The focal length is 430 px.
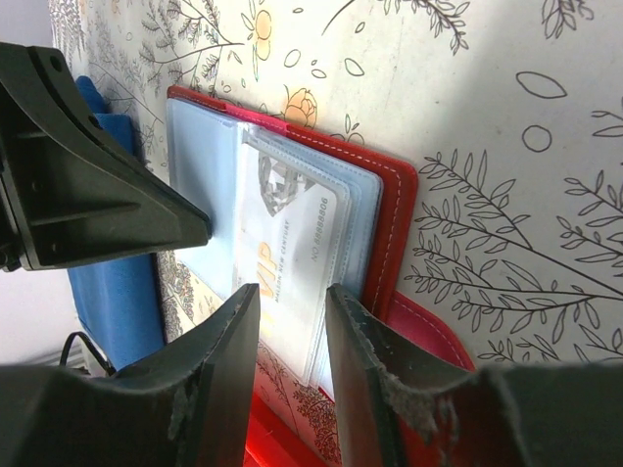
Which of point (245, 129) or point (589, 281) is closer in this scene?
point (589, 281)

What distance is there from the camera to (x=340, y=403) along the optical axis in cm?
10.7

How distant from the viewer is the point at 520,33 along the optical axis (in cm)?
9.4

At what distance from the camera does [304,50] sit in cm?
14.6

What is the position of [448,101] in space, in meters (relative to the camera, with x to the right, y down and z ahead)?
(0.035, -0.034, 0.110)

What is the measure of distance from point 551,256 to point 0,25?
1.851 ft

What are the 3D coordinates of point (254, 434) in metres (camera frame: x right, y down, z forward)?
(-0.025, 0.086, 0.179)

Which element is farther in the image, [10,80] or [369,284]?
[10,80]

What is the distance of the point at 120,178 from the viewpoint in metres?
0.19

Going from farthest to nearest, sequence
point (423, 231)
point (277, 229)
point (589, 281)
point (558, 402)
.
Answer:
1. point (277, 229)
2. point (423, 231)
3. point (589, 281)
4. point (558, 402)

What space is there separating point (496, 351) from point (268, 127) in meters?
0.11

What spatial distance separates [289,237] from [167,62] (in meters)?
0.14

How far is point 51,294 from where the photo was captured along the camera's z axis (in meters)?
0.66

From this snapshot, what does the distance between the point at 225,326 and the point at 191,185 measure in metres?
0.14

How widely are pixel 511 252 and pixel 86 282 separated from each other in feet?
1.33

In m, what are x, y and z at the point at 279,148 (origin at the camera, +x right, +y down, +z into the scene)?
(-0.012, -0.031, 0.154)

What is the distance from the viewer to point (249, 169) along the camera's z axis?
0.17 metres

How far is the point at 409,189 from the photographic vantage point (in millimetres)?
123

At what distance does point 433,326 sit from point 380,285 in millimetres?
20

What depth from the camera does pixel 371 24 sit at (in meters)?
0.12

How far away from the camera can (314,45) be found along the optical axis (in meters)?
0.14

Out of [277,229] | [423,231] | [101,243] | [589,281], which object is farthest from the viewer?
[101,243]

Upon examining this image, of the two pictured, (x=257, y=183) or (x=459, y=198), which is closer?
(x=459, y=198)
